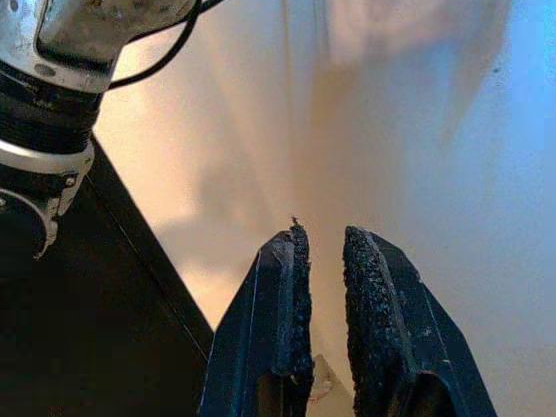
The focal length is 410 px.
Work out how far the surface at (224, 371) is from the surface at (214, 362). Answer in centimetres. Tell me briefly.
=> 0.3 centimeters
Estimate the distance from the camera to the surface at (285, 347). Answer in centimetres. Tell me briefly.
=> Somewhere near 6.9 centimeters.
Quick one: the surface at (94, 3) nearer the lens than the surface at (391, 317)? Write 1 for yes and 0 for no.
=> 0
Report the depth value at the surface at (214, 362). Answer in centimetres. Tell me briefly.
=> Its depth is about 7.2 centimeters.
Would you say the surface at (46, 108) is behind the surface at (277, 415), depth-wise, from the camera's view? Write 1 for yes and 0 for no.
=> 1
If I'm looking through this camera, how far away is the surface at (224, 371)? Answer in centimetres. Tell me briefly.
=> 6.9 centimeters from the camera.
